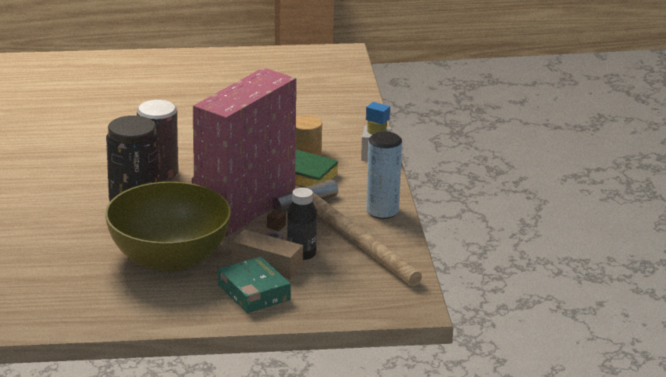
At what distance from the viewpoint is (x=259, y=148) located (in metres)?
2.910

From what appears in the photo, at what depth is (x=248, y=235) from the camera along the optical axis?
2.840 m

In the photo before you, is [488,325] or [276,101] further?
[488,325]

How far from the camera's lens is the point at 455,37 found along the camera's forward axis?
5.736 meters

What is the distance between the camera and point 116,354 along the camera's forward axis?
104.52 inches

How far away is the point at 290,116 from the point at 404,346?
1.501 meters

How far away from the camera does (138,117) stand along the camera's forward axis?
2.968 m

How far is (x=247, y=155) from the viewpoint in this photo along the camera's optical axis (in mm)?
2889

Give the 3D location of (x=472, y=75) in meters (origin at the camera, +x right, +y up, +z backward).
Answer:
(0.425, 0.346, -5.679)

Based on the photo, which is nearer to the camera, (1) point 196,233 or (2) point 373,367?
(1) point 196,233

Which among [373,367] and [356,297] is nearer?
[356,297]

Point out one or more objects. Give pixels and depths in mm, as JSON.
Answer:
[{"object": "can", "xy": [383, 174], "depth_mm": 2928}, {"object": "hammer", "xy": [352, 230], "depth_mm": 2891}]

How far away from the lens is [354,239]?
288.4 centimetres

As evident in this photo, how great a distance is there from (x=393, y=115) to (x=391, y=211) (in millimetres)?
2476

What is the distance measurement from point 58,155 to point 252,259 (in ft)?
1.671

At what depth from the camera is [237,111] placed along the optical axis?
2.830 metres

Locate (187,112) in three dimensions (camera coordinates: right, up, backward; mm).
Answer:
(-257, 134, -3290)

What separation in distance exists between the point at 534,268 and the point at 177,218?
193.8 centimetres
